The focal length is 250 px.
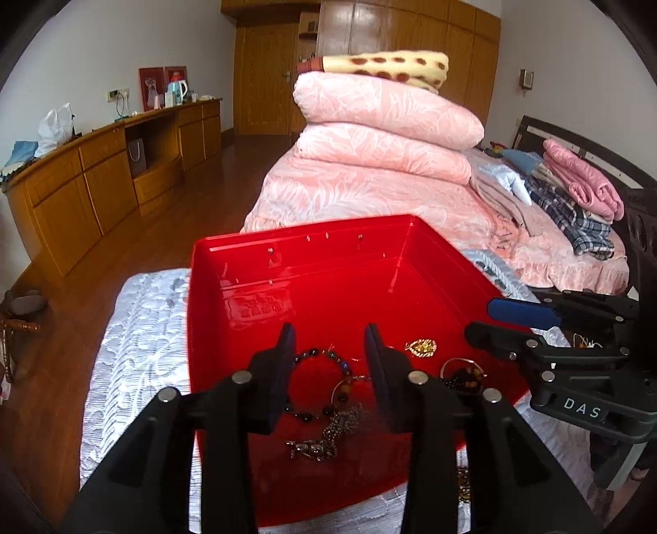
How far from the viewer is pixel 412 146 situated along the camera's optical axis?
73.1 centimetres

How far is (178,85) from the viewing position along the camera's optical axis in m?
1.362

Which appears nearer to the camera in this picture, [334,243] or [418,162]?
[334,243]

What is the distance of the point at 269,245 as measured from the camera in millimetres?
245

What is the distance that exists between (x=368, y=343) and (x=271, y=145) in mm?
3167

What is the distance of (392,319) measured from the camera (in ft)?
0.811

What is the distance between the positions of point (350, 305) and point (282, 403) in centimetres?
18.7

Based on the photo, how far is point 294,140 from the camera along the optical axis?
302.1cm

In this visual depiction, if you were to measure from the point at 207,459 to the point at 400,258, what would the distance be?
1.013 ft

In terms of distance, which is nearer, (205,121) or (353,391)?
(353,391)

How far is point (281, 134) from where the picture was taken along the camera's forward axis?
3315 millimetres

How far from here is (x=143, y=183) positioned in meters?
1.266

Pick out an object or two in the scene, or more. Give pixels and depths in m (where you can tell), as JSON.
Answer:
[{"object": "gold pendant", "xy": [421, 347], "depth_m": 0.218}, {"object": "metal chain", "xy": [325, 436]}, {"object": "dark bead bracelet", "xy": [312, 362]}, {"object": "red plastic box", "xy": [312, 263], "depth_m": 0.278}]

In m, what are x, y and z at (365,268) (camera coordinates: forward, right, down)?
(0.302, 0.042, -0.002)

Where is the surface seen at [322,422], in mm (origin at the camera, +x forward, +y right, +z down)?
(161, -6, 111)

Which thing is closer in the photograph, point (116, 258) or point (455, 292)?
point (455, 292)

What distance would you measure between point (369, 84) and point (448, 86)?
2762mm

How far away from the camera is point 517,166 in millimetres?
1391
